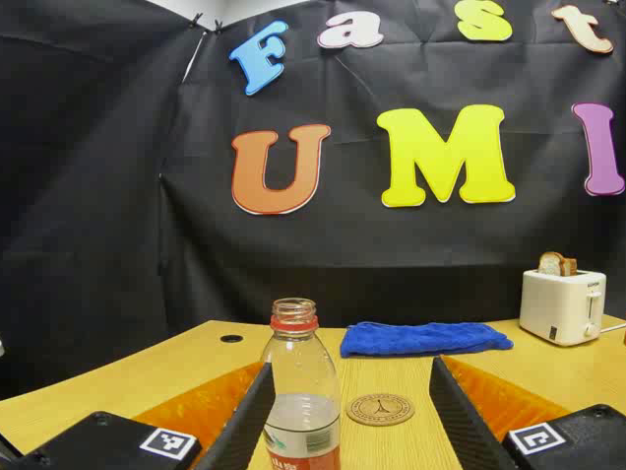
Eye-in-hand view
<question>Compute the depth of pixel [577, 385] in camera coordinates. Tell me briefly.</question>
<answer>By my estimate, pixel [577, 385] is 10.6 in from the camera.</answer>
<question>If I drew a straight line from pixel [487, 167] to pixel [577, 385], how long would it be? Tell me briefly.</question>
<answer>The distance from pixel [487, 167] to pixel [577, 385] is 24.9 in.</answer>
<question>How far away does pixel [487, 167] sit from the point where this was shot? Tell me briefly.</question>
<answer>Pixel [487, 167] has a depth from the camera of 27.9 in.</answer>
<question>Need depth of pixel [510, 33] from the camera. Tell me briefly.</question>
<answer>The depth of pixel [510, 33] is 27.7 in.</answer>
<question>Pixel [156, 181]: how much farther than pixel [140, 397]? Answer in a sentence.</question>
<answer>Measured from the camera, pixel [156, 181] sits behind pixel [140, 397] by 21.3 in.</answer>
<question>What's the depth of pixel [233, 113] in this frame? Tell me briefly.</question>
<answer>The depth of pixel [233, 113] is 35.0 in.</answer>
<question>If I'm looking through this camera, how far away is pixel [440, 33]? Tell me briefly.</question>
<answer>Measured from the camera, pixel [440, 33] is 29.7 in away.</answer>
